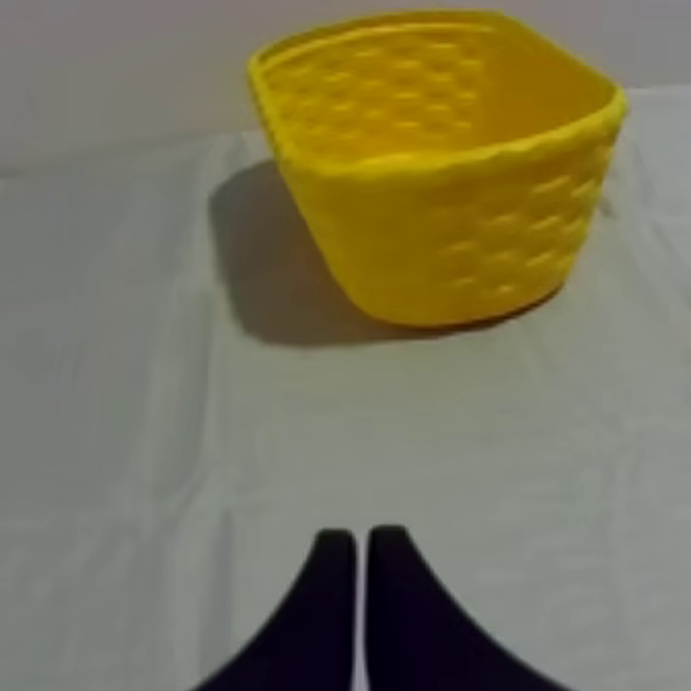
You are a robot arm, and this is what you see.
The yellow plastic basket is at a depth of 351 millimeters.
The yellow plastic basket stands 113 millimeters high.
